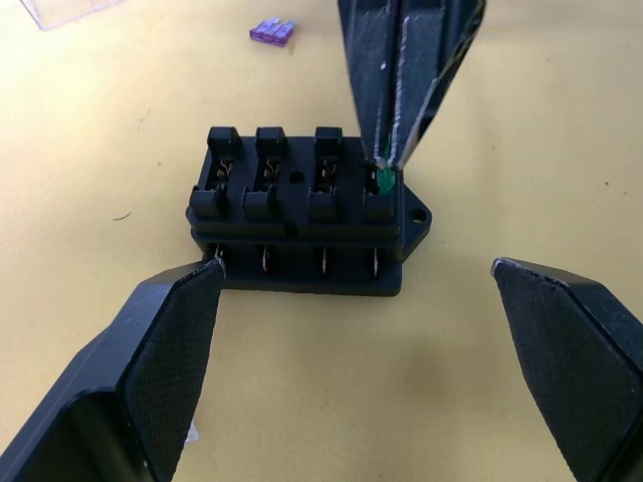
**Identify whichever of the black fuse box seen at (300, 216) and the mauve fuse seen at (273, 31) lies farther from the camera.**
the mauve fuse

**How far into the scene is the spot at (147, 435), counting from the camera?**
6.2 cm

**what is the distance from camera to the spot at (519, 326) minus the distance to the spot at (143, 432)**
2.7 cm

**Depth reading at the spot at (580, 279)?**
7.7 cm

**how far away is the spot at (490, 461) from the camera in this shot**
10.1 cm

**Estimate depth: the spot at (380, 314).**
12.5 cm

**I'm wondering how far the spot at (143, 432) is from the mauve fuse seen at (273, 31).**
18.6 cm

